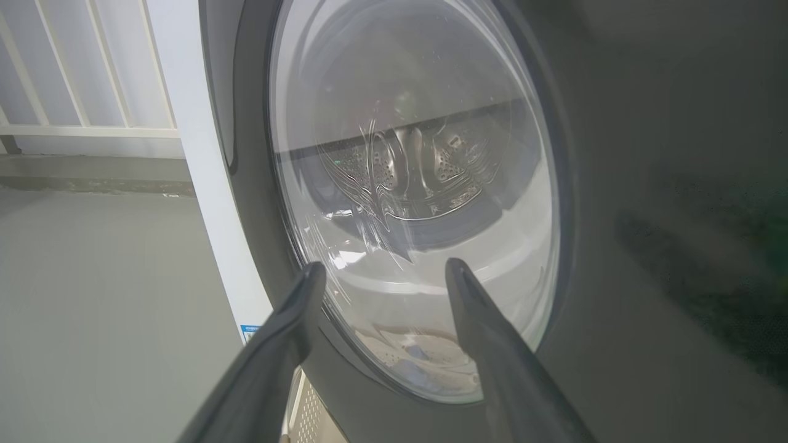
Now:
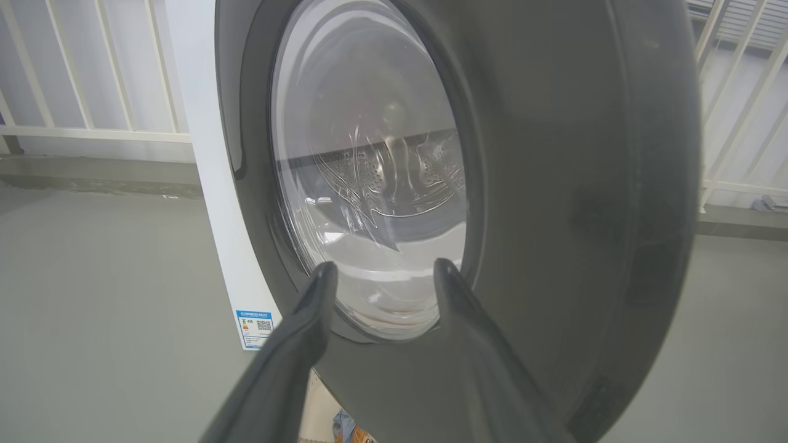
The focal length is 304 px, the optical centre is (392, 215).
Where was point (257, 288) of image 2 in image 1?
[258, 299]
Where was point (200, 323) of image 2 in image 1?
[202, 333]
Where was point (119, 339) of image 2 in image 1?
[117, 352]
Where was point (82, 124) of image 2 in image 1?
[77, 122]
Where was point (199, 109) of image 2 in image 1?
[186, 106]
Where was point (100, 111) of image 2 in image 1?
[95, 108]
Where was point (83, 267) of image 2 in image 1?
[81, 274]
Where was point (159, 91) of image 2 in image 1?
[155, 85]
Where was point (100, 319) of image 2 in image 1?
[97, 330]
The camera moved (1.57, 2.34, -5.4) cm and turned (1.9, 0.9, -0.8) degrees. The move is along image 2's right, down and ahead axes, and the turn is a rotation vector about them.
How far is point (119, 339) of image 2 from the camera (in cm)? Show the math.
In image 1: (117, 352)
Lens distortion: too large to triangulate
Depth by eye ≈ 61.6 cm
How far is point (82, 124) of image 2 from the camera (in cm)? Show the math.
In image 1: (77, 122)
Lens distortion: too large to triangulate
Depth by eye ≈ 112.4 cm
